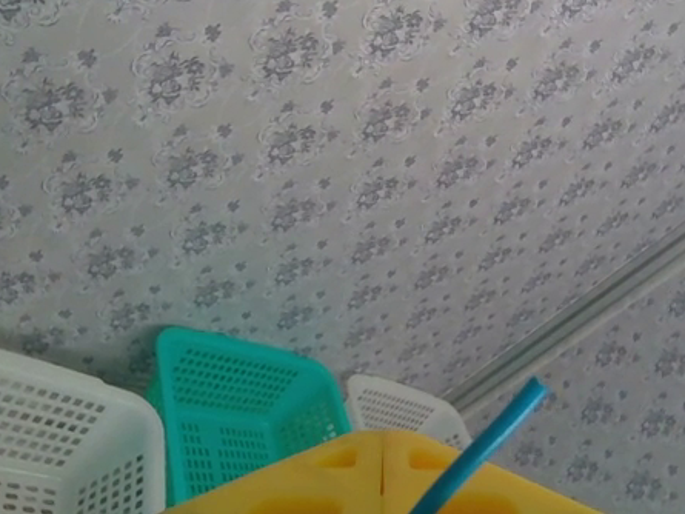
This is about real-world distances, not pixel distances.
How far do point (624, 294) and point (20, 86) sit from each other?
81.5 centimetres

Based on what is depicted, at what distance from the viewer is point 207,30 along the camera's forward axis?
429 mm

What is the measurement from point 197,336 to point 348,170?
0.257 metres

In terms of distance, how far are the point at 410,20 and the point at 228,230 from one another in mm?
255

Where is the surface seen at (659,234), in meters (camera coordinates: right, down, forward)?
(0.459, -0.032, 0.848)

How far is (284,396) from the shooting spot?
795 mm

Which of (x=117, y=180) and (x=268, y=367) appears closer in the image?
(x=117, y=180)

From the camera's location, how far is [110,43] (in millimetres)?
416

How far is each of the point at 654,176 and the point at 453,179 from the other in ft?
0.977

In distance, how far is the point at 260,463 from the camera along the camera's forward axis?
0.762m

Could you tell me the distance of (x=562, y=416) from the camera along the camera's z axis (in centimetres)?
91.8

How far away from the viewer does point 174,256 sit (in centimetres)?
58.9

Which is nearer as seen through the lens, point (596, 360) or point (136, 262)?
point (136, 262)

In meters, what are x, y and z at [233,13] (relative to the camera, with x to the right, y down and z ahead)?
(-0.077, -0.172, 0.424)

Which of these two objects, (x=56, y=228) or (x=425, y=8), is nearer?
(x=425, y=8)

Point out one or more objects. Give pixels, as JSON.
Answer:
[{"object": "blue cable", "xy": [481, 459]}]

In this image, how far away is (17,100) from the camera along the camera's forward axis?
428 mm

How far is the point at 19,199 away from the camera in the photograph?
0.489m
